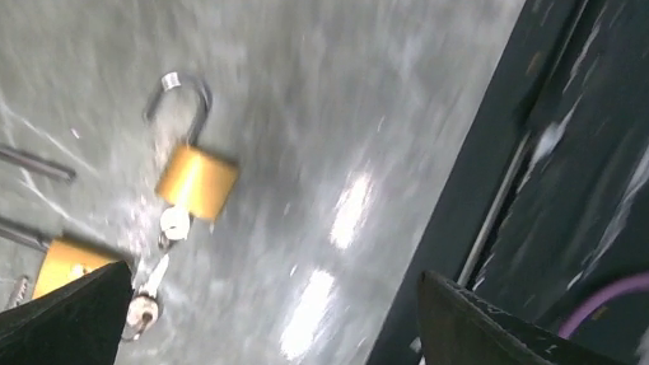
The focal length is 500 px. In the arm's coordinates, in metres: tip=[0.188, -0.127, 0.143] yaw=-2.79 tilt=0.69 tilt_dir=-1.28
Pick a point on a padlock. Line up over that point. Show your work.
Padlock: pixel (196, 182)
Going straight down, the gripper lands at: (272, 204)
Gap right in the picture ≈ -0.041 m
Gap up in the picture ≈ 0.014 m
Picture right, in the arm's axes = (cos(yaw), sin(yaw)) = (cos(-2.79), sin(-2.79)) = (-0.939, -0.344)
Picture up, in the arm's axes = (-sin(yaw), cos(yaw)) = (0.344, -0.939)
Move = gap right × picture right + gap up × picture up = -0.041 × (-0.939, -0.344) + 0.014 × (0.344, -0.939) = (0.043, 0.001) m
Goal = tip + move = (0.188, -0.127) + (0.043, 0.001) = (0.231, -0.126) m
Length of the move = √(0.043² + 0.001²) = 0.043 m
Already lined up (within 0.02 m)? 0.043 ≥ 0.02, so no
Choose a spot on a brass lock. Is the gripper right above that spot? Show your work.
Brass lock: pixel (69, 261)
Going straight down, the gripper lands at: (272, 204)
Gap right in the picture ≈ -0.111 m
Gap up in the picture ≈ -0.030 m
Picture right, in the arm's axes = (cos(yaw), sin(yaw)) = (cos(-2.79), sin(-2.79)) = (-0.939, -0.344)
Picture up, in the arm's axes = (-sin(yaw), cos(yaw)) = (0.344, -0.939)
Move = gap right × picture right + gap up × picture up = -0.111 × (-0.939, -0.344) + (-0.030) × (0.344, -0.939) = (0.094, 0.066) m
Goal = tip + move = (0.188, -0.127) + (0.094, 0.066) = (0.282, -0.061) m
Length of the move = √(0.094² + 0.066²) = 0.115 m
Lined up (within 0.02 m)? 0.115 ≥ 0.02, so no
